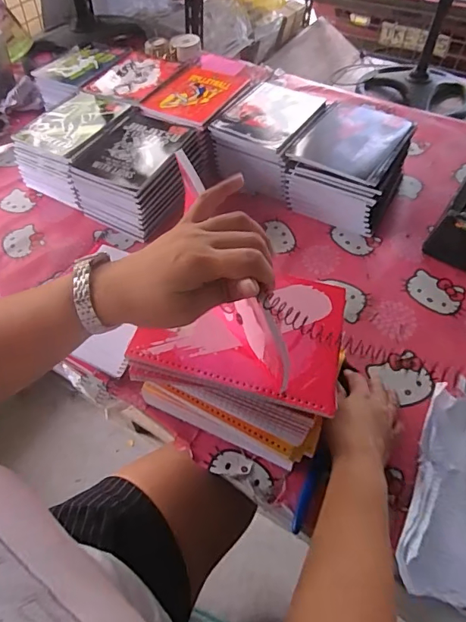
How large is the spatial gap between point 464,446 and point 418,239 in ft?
1.17

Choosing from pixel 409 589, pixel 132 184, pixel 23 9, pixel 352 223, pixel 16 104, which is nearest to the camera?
pixel 409 589

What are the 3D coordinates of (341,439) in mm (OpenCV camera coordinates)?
(105, 124, 494)

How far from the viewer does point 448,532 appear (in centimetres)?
53.6

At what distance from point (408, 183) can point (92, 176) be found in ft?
1.97

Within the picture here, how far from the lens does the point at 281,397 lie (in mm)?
423

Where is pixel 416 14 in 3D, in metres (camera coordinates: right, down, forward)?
(0.671, -1.119, 1.600)

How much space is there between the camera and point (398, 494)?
0.57 m

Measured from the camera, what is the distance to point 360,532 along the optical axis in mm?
416

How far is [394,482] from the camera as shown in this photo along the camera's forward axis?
579 millimetres

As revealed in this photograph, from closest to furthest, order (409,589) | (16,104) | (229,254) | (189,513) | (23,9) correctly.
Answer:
(229,254)
(409,589)
(189,513)
(16,104)
(23,9)

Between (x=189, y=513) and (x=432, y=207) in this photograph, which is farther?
(x=432, y=207)

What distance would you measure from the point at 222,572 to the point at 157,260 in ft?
3.53

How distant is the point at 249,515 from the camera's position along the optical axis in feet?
2.15

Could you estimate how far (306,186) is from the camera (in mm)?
775

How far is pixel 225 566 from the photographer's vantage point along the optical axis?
1177 millimetres

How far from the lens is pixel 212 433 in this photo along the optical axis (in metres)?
0.59

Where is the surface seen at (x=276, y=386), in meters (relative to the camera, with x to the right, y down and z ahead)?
(0.035, 0.063, 0.425)

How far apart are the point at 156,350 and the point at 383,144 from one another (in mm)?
561

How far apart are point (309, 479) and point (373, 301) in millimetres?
289

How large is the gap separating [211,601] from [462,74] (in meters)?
1.92

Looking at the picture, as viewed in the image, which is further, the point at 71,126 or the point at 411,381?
the point at 71,126

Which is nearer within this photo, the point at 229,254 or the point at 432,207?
the point at 229,254
